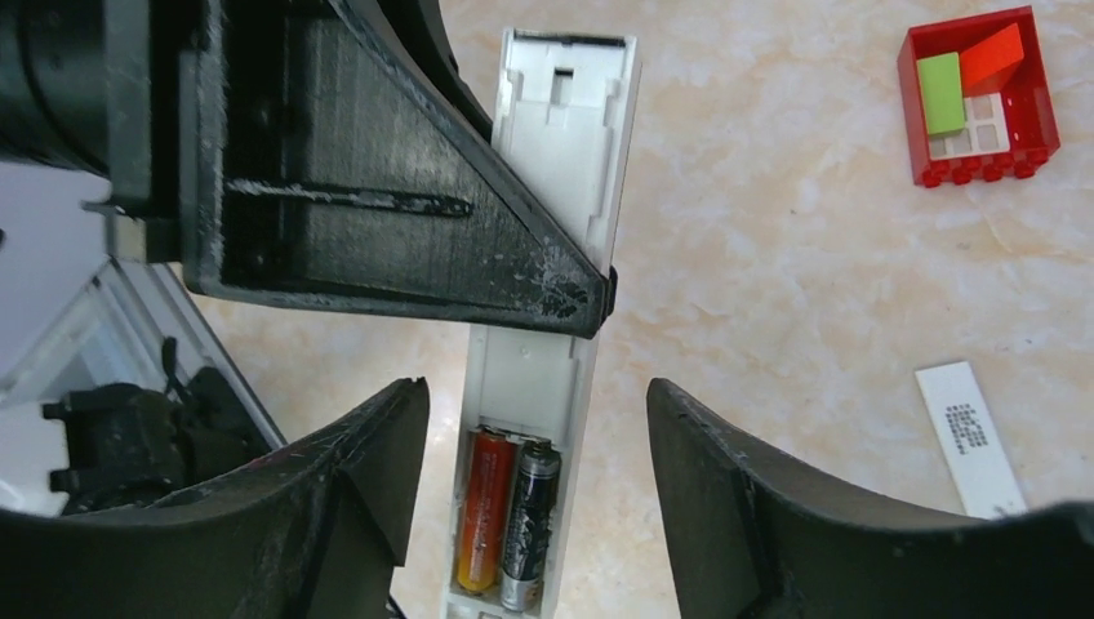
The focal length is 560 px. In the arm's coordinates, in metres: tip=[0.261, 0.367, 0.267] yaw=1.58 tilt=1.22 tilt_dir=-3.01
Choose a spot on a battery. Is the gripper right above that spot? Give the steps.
Battery: at (492, 450)
Spot straight below the gripper: (532, 390)
Gap right in the picture ≈ -0.006 m
Gap up in the picture ≈ -0.017 m
Picture right, in the arm's axes = (cos(yaw), sin(yaw)) = (cos(1.58), sin(1.58)) = (-0.009, 1.000)
Picture up, in the arm's axes = (-sin(yaw), cos(yaw)) = (-1.000, -0.009)
Move = gap right * picture right + gap up * picture up = -0.006 * (-0.009, 1.000) + (-0.017) * (-1.000, -0.009) = (0.017, -0.006) m
Goal = tip + move = (0.261, 0.367) + (0.017, -0.006) = (0.278, 0.361) m
Distance to move = sqrt(0.017^2 + (-0.006)^2) = 0.018 m
Lined up (within 0.02 m)? 0.018 < 0.02, so yes
